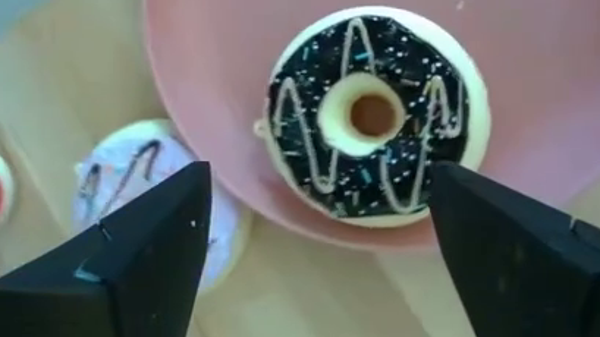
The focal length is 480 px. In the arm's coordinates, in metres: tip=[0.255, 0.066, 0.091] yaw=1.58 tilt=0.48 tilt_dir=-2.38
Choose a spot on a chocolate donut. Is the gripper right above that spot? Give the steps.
Chocolate donut: pixel (373, 116)
Going straight down, the gripper lands at: (378, 157)
Gap right in the picture ≈ -0.004 m
Gap up in the picture ≈ 0.014 m
Picture right, in the arm's axes = (cos(yaw), sin(yaw)) = (cos(1.58), sin(1.58)) = (-0.009, 1.000)
Picture up, in the arm's axes = (-sin(yaw), cos(yaw)) = (-1.000, -0.009)
Move = gap right × picture right + gap up × picture up = -0.004 × (-0.009, 1.000) + 0.014 × (-1.000, -0.009) = (-0.014, -0.004) m
New position = tip + move = (0.255, 0.066) + (-0.014, -0.004) = (0.241, 0.062) m
Distance to move = √((-0.014)² + (-0.004)²) = 0.015 m
Lined up (within 0.02 m)? 0.015 < 0.02, so yes
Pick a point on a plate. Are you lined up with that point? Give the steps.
Plate: pixel (552, 19)
Going straight down, the gripper lands at: (378, 157)
Gap right in the picture ≈ 0.060 m
Gap up in the picture ≈ 0.050 m
Picture right, in the arm's axes = (cos(yaw), sin(yaw)) = (cos(1.58), sin(1.58)) = (-0.009, 1.000)
Picture up, in the arm's axes = (-sin(yaw), cos(yaw)) = (-1.000, -0.009)
Move = gap right × picture right + gap up × picture up = 0.060 × (-0.009, 1.000) + 0.050 × (-1.000, -0.009) = (-0.051, 0.060) m
New position = tip + move = (0.255, 0.066) + (-0.051, 0.060) = (0.204, 0.126) m
Distance to move = √((-0.051)² + 0.060²) = 0.079 m
Lined up (within 0.02 m)? 0.079 ≥ 0.02, so no
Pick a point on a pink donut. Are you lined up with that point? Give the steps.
Pink donut: pixel (131, 173)
Going straight down, the gripper lands at: (378, 157)
Gap right in the picture ≈ -0.108 m
Gap up in the picture ≈ -0.012 m
Picture right, in the arm's axes = (cos(yaw), sin(yaw)) = (cos(1.58), sin(1.58)) = (-0.009, 1.000)
Picture up, in the arm's axes = (-sin(yaw), cos(yaw)) = (-1.000, -0.009)
Move = gap right × picture right + gap up × picture up = -0.108 × (-0.009, 1.000) + (-0.012) × (-1.000, -0.009) = (0.013, -0.108) m
New position = tip + move = (0.255, 0.066) + (0.013, -0.108) = (0.268, -0.042) m
Distance to move = √(0.013² + (-0.108)²) = 0.109 m
Lined up (within 0.02 m)? 0.109 ≥ 0.02, so no
